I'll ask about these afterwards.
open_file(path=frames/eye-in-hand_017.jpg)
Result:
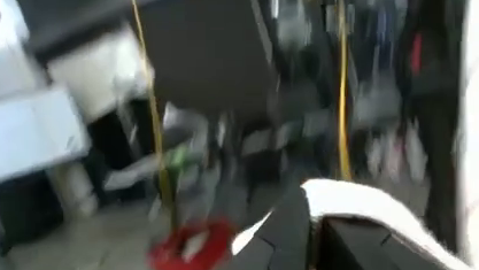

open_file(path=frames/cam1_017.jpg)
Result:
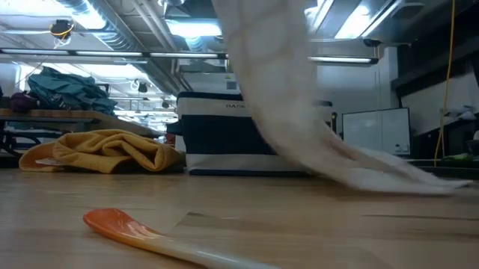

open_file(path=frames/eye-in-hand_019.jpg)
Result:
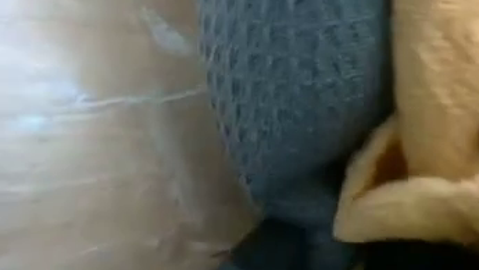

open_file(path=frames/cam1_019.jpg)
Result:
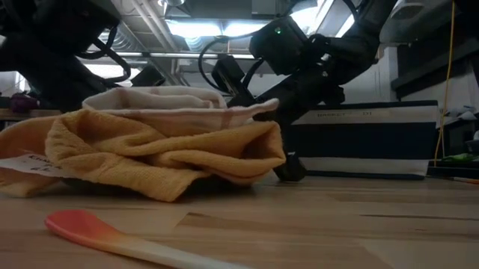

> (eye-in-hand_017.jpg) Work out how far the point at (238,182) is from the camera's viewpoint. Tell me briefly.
I'd say 352 cm.
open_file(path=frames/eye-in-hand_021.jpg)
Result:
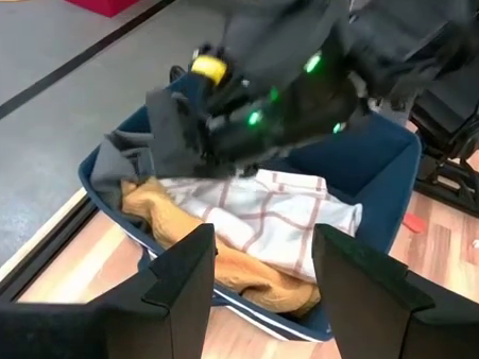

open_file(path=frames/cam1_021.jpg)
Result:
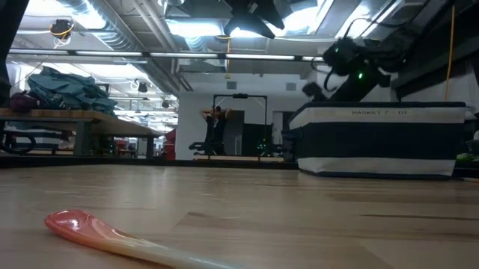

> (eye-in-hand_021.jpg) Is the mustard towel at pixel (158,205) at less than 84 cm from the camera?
Yes.
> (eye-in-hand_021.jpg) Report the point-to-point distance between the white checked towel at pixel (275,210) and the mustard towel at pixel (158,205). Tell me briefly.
Just about 14 cm.
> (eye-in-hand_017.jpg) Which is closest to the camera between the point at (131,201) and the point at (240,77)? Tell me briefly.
I'd say the point at (240,77).
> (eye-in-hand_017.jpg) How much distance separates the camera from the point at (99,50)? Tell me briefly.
About 382 cm.
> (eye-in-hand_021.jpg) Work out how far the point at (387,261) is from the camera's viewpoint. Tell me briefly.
It's 8 cm away.
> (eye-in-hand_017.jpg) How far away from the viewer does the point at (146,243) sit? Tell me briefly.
Roughly 332 cm from the viewpoint.
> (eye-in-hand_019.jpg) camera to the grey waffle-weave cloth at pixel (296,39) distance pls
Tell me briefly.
It's roughly 8 cm from the lens.
